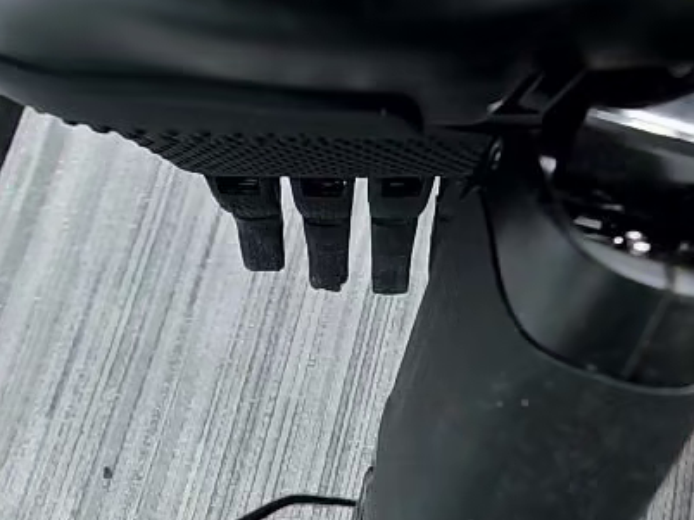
I'd like the distance from the camera to the spot at (x=187, y=501). Give it in centimetres. Roughly is fine. 52 cm.
Is the spot at (x=263, y=221) nearer than 7 cm to the camera or not? No.
What is the depth value of the spot at (x=518, y=344), in centimetres? Roughly is fine. 6 cm.
I'd like the distance from the camera to the spot at (x=548, y=437). Give it in centimetres. Roughly is fine. 7 cm.
Depth to the spot at (x=320, y=334), please. Give it in centimetres. Roughly is fine. 53 cm.
depth of the spot at (x=18, y=249)
Give it in centimetres. Roughly is fine. 59 cm.
Tell me the distance between the camera and the spot at (x=68, y=450). Give it in centimetres. Roughly is fine. 54 cm.
The spot at (x=263, y=221) and the spot at (x=187, y=501): distance, in centimetres? Roughly is fine. 47 cm.
